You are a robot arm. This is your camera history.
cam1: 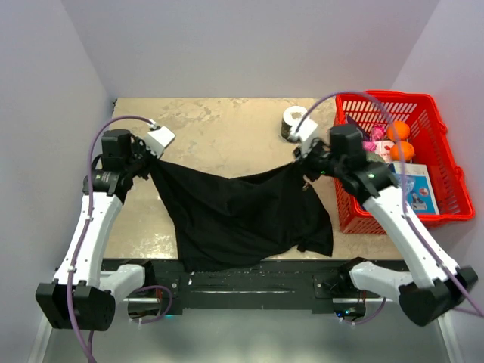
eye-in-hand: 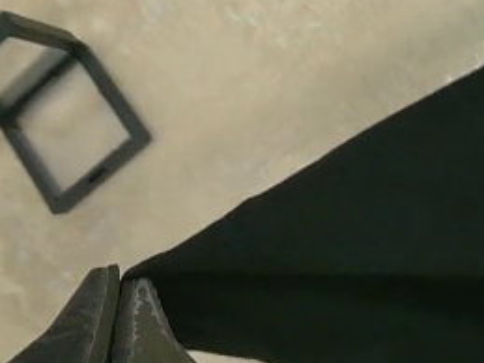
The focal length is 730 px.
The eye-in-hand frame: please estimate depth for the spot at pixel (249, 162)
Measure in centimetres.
37 cm

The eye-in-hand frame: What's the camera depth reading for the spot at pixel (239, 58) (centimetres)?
37 cm

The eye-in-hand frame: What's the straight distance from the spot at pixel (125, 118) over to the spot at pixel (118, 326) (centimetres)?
28 cm

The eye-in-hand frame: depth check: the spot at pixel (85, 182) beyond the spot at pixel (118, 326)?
Yes

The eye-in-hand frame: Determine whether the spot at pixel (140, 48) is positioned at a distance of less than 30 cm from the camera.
No

